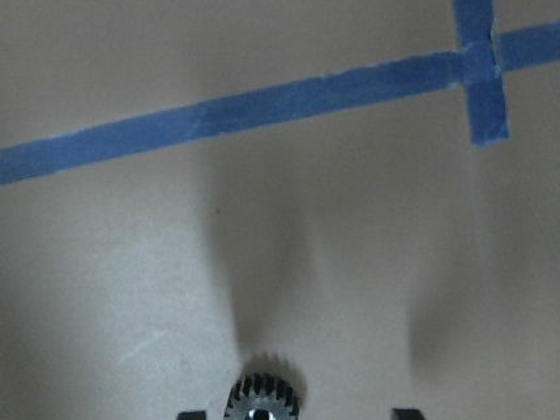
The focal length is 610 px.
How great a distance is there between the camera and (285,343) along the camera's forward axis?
0.180 m

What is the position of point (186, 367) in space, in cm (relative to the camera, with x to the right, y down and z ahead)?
(-2.9, 4.8, 18.3)

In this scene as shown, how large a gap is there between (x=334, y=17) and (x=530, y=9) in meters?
0.050

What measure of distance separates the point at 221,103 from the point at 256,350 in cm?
7.3

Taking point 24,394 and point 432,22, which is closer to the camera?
point 432,22

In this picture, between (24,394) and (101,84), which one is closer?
(101,84)

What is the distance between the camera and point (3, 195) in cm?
17.5

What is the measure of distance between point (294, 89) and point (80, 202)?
0.229 ft

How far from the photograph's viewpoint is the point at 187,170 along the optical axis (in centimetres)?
17.1

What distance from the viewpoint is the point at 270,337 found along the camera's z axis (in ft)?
0.591

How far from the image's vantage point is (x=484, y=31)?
16.1 centimetres

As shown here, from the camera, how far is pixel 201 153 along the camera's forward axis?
17.0cm

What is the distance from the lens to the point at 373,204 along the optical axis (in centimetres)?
17.1

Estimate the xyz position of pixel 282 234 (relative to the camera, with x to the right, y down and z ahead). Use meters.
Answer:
(0.001, 0.007, 0.174)

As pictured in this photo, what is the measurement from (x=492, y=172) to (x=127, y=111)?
10.2 cm

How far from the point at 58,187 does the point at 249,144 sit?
5.7cm

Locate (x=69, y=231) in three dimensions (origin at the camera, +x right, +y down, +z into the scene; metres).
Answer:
(-0.062, 0.006, 0.176)

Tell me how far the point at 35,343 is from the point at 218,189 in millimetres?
76

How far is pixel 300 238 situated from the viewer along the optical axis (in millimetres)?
174

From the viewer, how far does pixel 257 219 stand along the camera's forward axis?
6.83 inches
